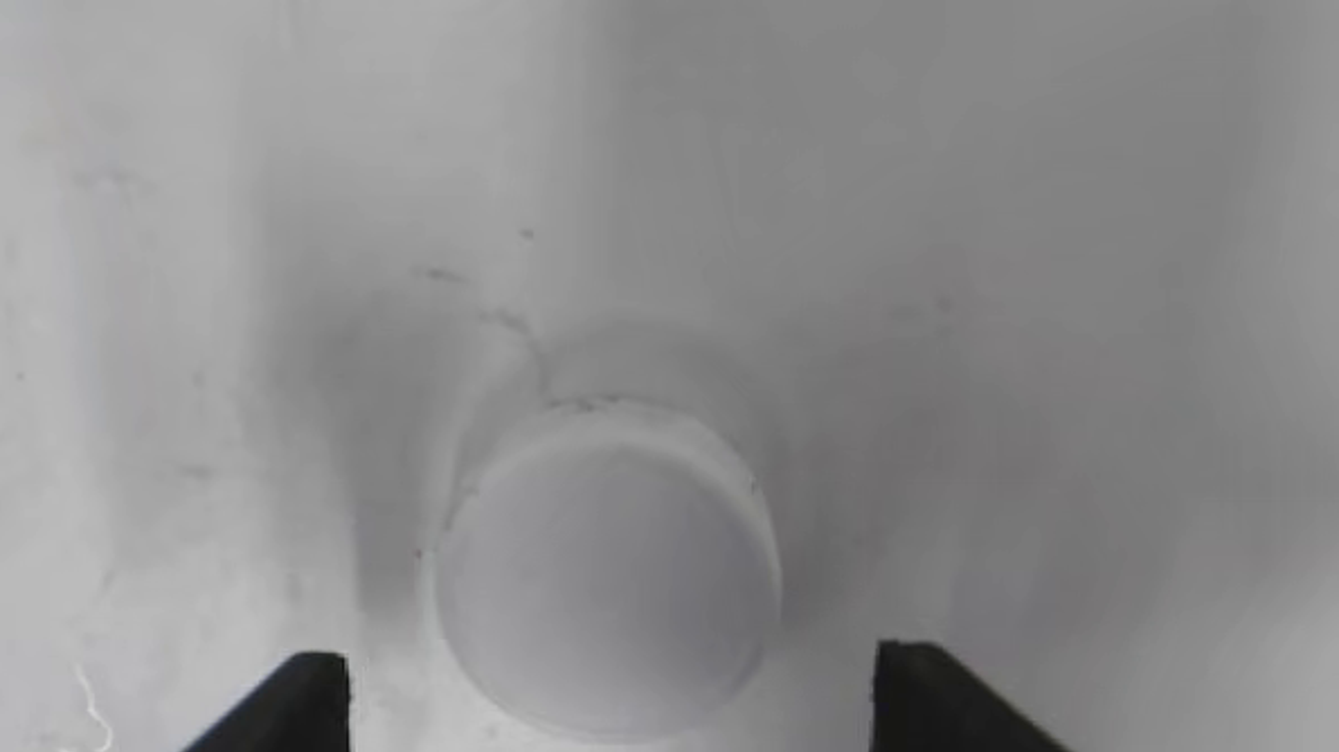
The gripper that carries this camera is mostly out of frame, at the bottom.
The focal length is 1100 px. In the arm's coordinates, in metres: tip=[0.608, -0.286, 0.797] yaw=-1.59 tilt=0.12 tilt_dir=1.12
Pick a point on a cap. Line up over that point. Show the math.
Cap: pixel (608, 582)
Where the gripper would land: (616, 711)
Error right in the image ≈ 0.000 m
Error up in the image ≈ 0.015 m
Image right, in the arm's axes = (cos(yaw), sin(yaw)) = (cos(-1.59), sin(-1.59)) = (-0.019, -1.000)
Image up, in the arm's axes = (-sin(yaw), cos(yaw)) = (1.000, -0.019)
Move = error right * image right + error up * image up = 0.000 * (-0.019, -1.000) + 0.015 * (1.000, -0.019) = (0.015, 0.000) m
Goal = tip + move = (0.608, -0.286) + (0.015, 0.000) = (0.623, -0.286) m
Length of the move = sqrt(0.015^2 + 0.000^2) = 0.015 m
Lined up to begin with (within 0.02 m)? 0.015 < 0.02, so yes
